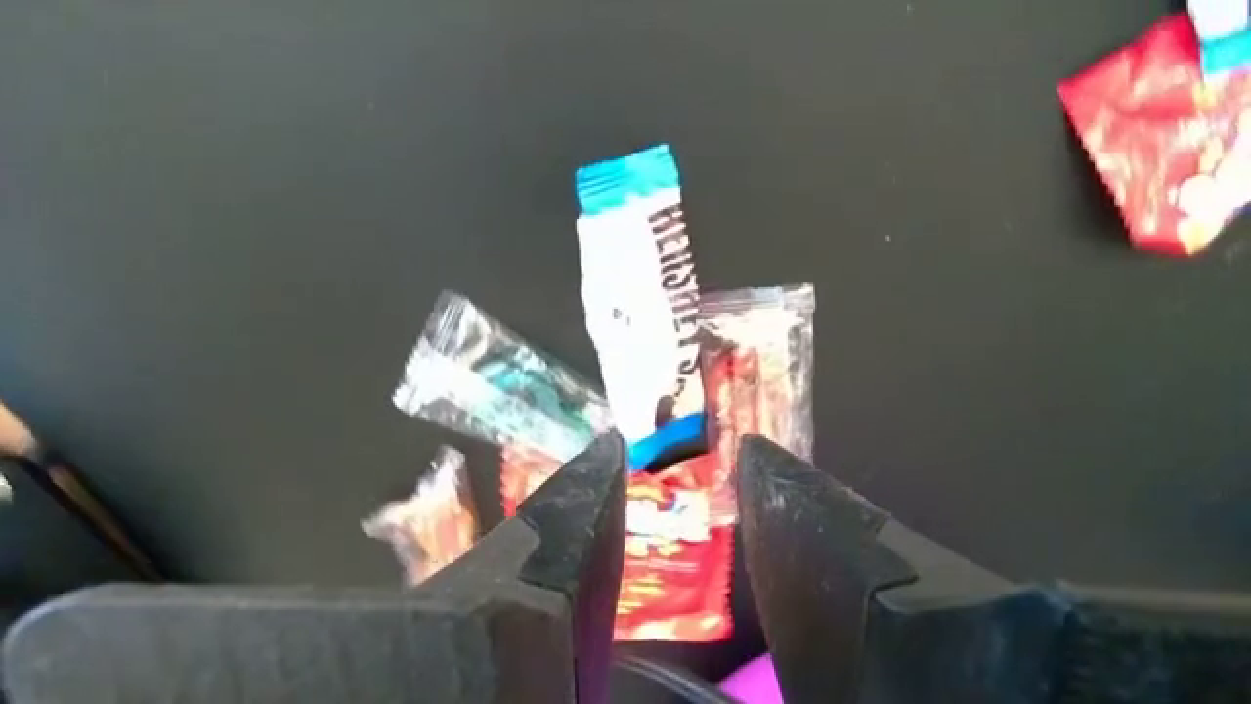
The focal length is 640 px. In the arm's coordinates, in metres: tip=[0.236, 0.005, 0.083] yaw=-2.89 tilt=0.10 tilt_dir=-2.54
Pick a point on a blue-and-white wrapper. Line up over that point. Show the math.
Blue-and-white wrapper: at (636, 276)
Where the gripper would land: (637, 336)
Error right in the image ≈ -0.001 m
Error up in the image ≈ 0.018 m
Image right, in the arm's axes = (cos(yaw), sin(yaw)) = (cos(-2.89), sin(-2.89)) = (-0.969, -0.249)
Image up, in the arm's axes = (-sin(yaw), cos(yaw)) = (0.249, -0.969)
Move = error right × image right + error up × image up = -0.001 × (-0.969, -0.249) + 0.018 × (0.249, -0.969) = (0.005, -0.017) m
Target = tip + move = (0.236, 0.005) + (0.005, -0.017) = (0.241, -0.012) m
Length of the move = √(0.005² + (-0.017)²) = 0.018 m
Lined up to begin with (within 0.02 m)? 0.018 < 0.02, so yes
